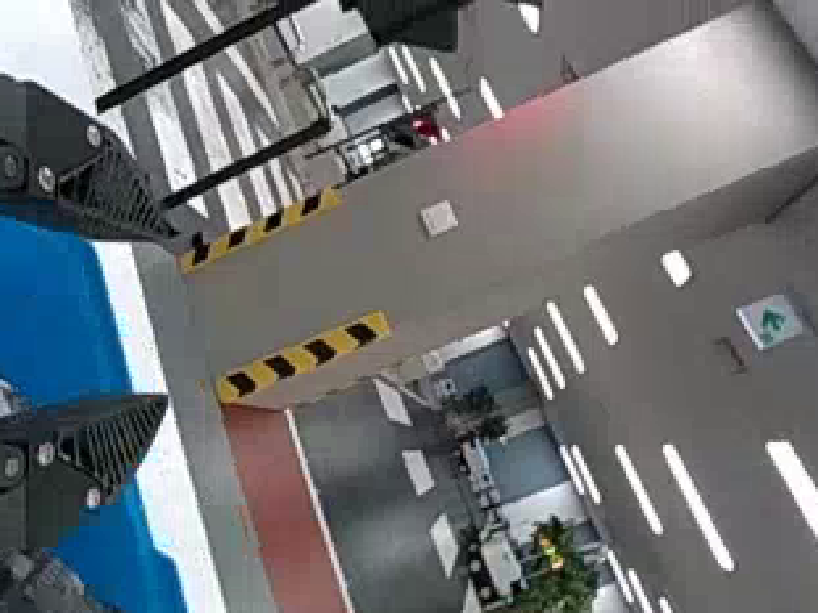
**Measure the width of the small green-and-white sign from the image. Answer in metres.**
0.25

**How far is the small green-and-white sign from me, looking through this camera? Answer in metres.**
2.83

